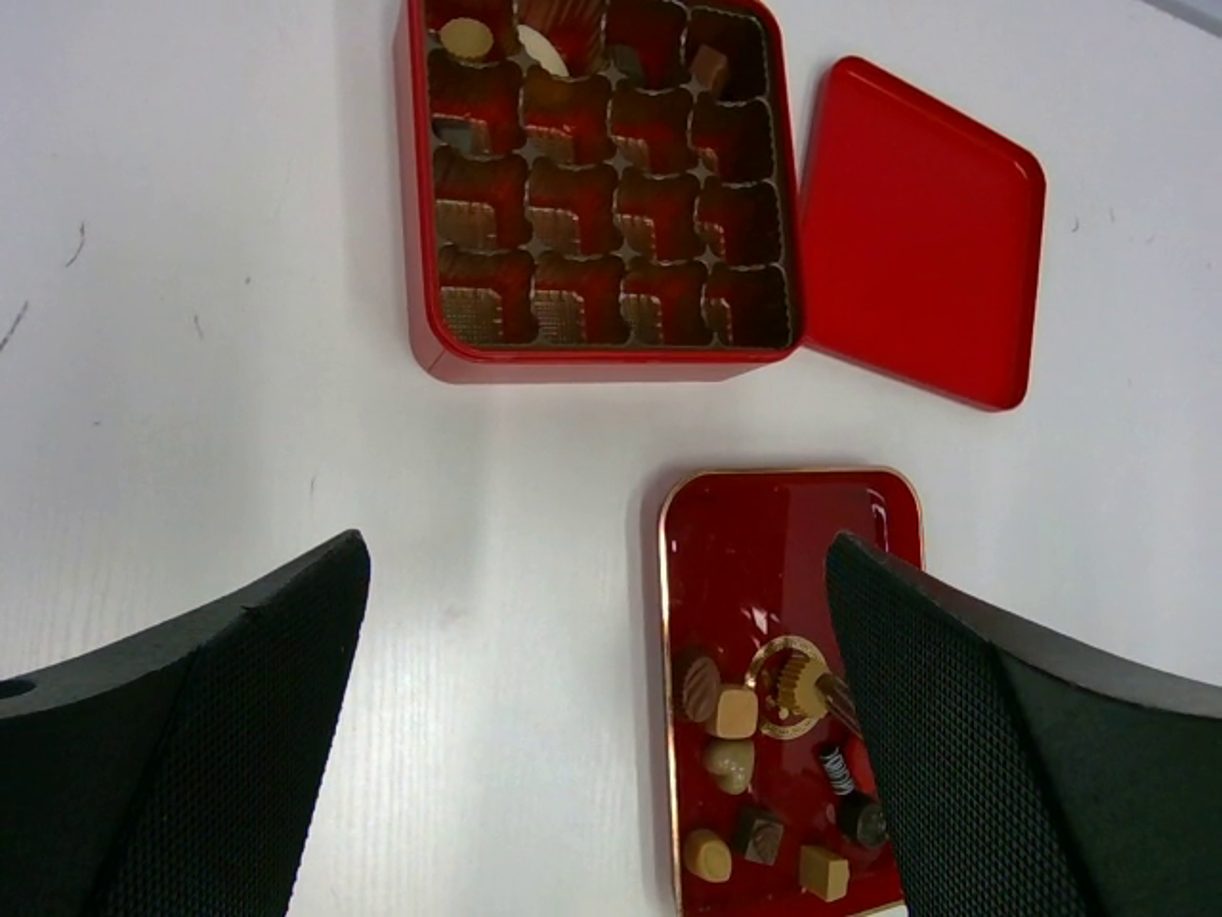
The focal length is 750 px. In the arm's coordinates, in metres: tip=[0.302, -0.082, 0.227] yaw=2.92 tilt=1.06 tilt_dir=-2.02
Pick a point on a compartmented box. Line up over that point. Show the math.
Compartmented box: pixel (413, 211)
Where the gripper would land: (430, 561)
Error right in the picture ≈ -0.019 m
Error up in the picture ≈ 0.147 m
Picture right, in the arm's axes = (cos(yaw), sin(yaw)) = (cos(2.92), sin(2.92)) = (-0.976, 0.220)
Picture up, in the arm's axes = (-sin(yaw), cos(yaw)) = (-0.220, -0.976)
Move = error right * picture right + error up * picture up = -0.019 * (-0.976, 0.220) + 0.147 * (-0.220, -0.976) = (-0.014, -0.148) m
New position = tip + move = (0.302, -0.082) + (-0.014, -0.148) = (0.288, -0.230) m
Distance to move = sqrt((-0.014)^2 + (-0.148)^2) = 0.149 m
Lined up before moving (within 0.02 m)? 0.149 >= 0.02, so no
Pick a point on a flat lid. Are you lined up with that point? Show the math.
Flat lid: pixel (921, 230)
Where the gripper would land: (430, 561)
Error right in the picture ≈ 0.296 m
Error up in the picture ≈ 0.206 m
Picture right, in the arm's axes = (cos(yaw), sin(yaw)) = (cos(2.92), sin(2.92)) = (-0.976, 0.220)
Picture up, in the arm's axes = (-sin(yaw), cos(yaw)) = (-0.220, -0.976)
Move = error right * picture right + error up * picture up = 0.296 * (-0.976, 0.220) + 0.206 * (-0.220, -0.976) = (-0.334, -0.136) m
New position = tip + move = (0.302, -0.082) + (-0.334, -0.136) = (-0.032, -0.218) m
Distance to move = sqrt((-0.334)^2 + (-0.136)^2) = 0.361 m
Lined up (within 0.02 m)? 0.361 >= 0.02, so no
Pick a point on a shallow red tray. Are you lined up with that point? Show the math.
Shallow red tray: pixel (764, 554)
Where the gripper would land: (430, 561)
Error right in the picture ≈ 0.179 m
Error up in the picture ≈ 0.003 m
Picture right, in the arm's axes = (cos(yaw), sin(yaw)) = (cos(2.92), sin(2.92)) = (-0.976, 0.220)
Picture up, in the arm's axes = (-sin(yaw), cos(yaw)) = (-0.220, -0.976)
Move = error right * picture right + error up * picture up = 0.179 * (-0.976, 0.220) + 0.003 * (-0.220, -0.976) = (-0.175, 0.036) m
New position = tip + move = (0.302, -0.082) + (-0.175, 0.036) = (0.127, -0.046) m
Distance to move = sqrt((-0.175)^2 + 0.036^2) = 0.179 m
Lined up (within 0.02 m)? 0.179 >= 0.02, so no
